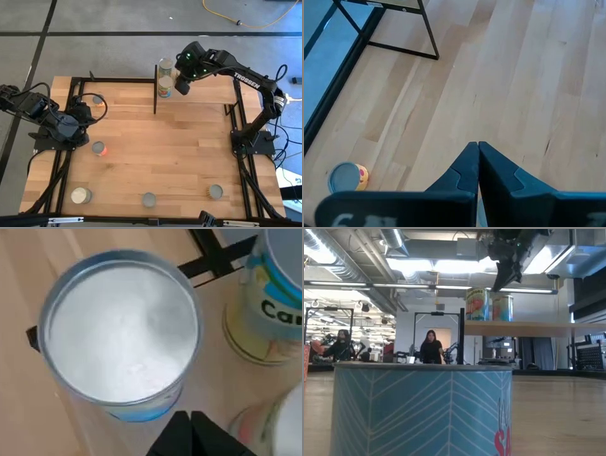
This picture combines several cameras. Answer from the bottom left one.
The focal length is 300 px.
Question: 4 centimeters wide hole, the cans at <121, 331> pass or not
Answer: no

